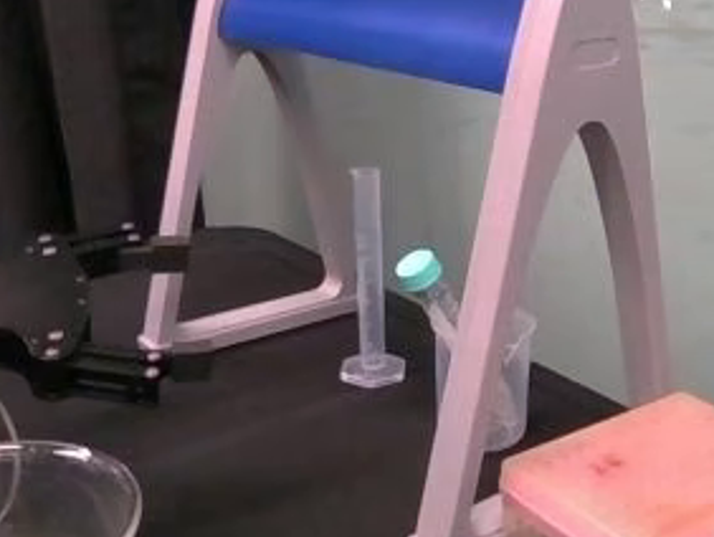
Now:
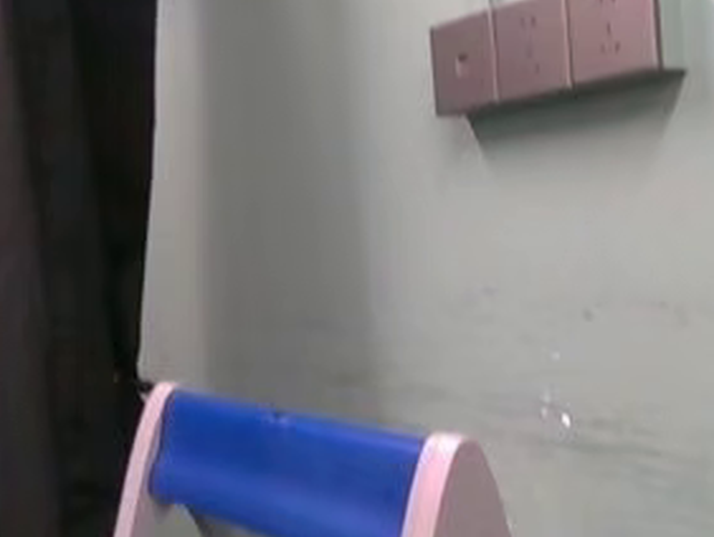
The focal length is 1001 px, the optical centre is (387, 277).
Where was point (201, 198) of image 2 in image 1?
out of view
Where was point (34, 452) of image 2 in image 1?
[91, 30]
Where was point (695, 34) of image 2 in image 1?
out of view
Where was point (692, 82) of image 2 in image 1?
out of view
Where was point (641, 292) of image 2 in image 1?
out of view
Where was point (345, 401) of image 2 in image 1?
out of view
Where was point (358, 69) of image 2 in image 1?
out of view
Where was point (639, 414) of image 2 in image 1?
out of view
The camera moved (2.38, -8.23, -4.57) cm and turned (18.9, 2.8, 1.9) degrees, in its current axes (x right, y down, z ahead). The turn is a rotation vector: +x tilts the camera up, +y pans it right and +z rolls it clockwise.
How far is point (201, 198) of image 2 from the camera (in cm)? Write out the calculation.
In image 1: out of view, so can't triangulate
Depth ≈ 139.9 cm
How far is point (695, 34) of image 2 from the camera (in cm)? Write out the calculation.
In image 1: out of view, so can't triangulate
Depth ≈ 77.6 cm
